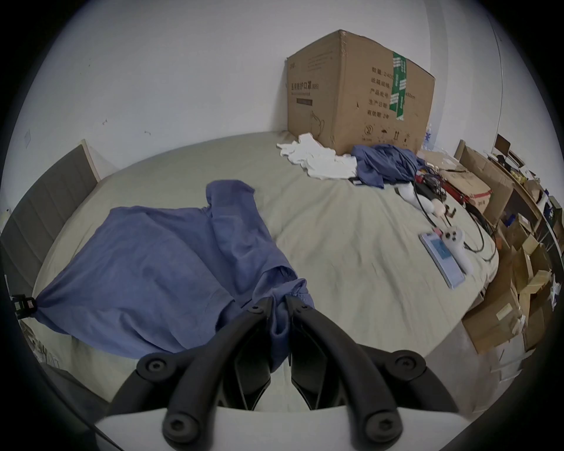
Pixel x=319, y=267 from pixel x=406, y=139, distance in m?

approx 0.708 m

Pixel x=342, y=147 from pixel x=356, y=107, distance in m?

approx 0.154 m

Pixel x=340, y=121 from pixel x=258, y=156, distance in m?

approx 0.326 m

the depth at pixel x=319, y=267 in m?

I'd estimate 0.259 m.

Is pixel x=168, y=207 nearer the camera than pixel x=258, y=156, or is it the reverse?

Pixel x=168, y=207 is in front.

Pixel x=340, y=121 is how far from the camera in m?

Close to 0.457 m.

